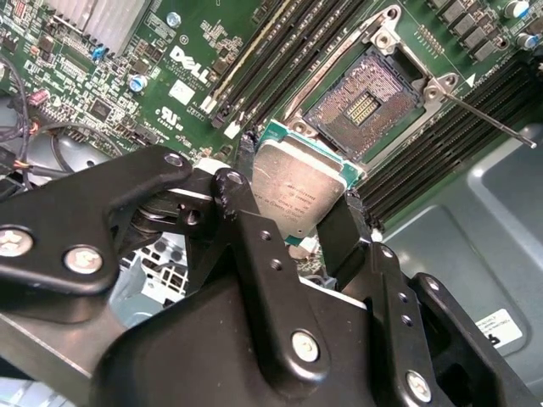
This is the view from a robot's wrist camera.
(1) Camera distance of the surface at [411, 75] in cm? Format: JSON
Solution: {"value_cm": 20.4}
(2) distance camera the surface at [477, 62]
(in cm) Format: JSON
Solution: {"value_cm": 19.9}
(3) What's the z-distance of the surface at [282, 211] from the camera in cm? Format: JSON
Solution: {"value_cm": 15.1}
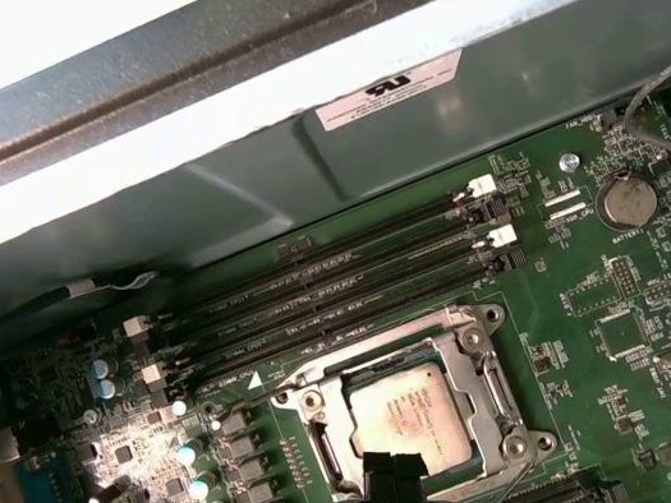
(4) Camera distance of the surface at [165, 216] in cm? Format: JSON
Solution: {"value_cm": 13.7}
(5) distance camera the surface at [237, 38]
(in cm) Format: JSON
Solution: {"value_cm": 6.4}
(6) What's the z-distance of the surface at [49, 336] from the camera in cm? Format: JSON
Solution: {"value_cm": 22.6}
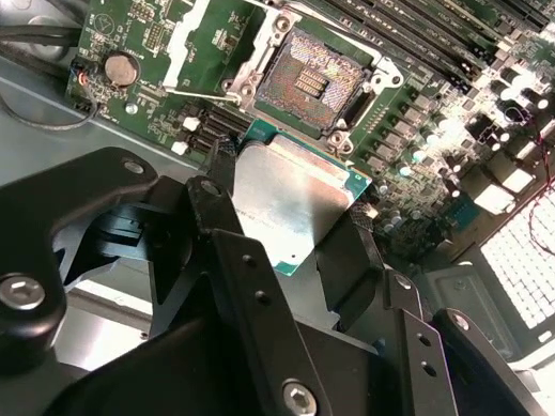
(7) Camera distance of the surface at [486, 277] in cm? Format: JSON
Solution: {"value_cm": 29.8}
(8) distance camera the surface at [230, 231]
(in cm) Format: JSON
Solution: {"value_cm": 10.0}
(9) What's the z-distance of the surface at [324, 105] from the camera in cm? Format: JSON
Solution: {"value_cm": 28.7}
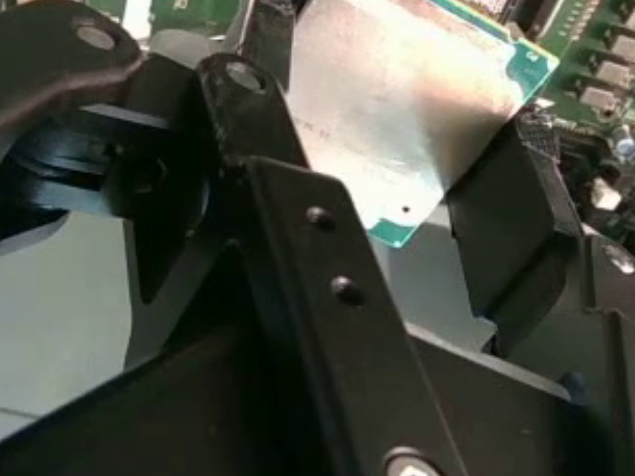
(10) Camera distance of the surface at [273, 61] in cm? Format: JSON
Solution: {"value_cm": 12.9}
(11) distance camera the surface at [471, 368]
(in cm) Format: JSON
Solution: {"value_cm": 9.2}
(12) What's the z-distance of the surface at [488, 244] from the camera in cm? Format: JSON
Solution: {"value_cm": 14.4}
